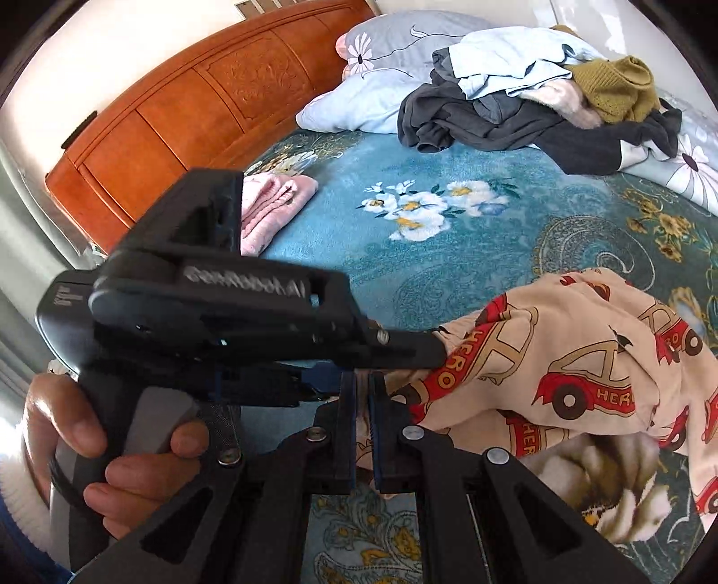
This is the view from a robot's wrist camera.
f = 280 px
Query: Could you estimate how far point (x=170, y=424) is from the camera in cm? Tell me briefly.
Result: I'd estimate 7.5 centimeters.
Query: What is the distance between the camera and point (x=391, y=480) in cm? Tell me briefly.
Result: Looks like 6.4 centimeters.
Query: How far is point (x=549, y=114) from me, looking through this camera in cm? Tell me briefly.
Result: The depth is 26.9 centimeters.
Query: Can you tell how far point (x=378, y=539) is from the camera in cm? Tell me briefly.
Result: Depth: 15.3 centimeters.
Query: How far is point (x=409, y=430) from me, looking through this camera in cm? Tell me briefly.
Result: Maybe 7.7 centimeters.
Query: Tell me the distance between the camera and point (x=377, y=454). (Unit: cm) Tell me briefly.
Result: It's about 7.2 centimeters away.
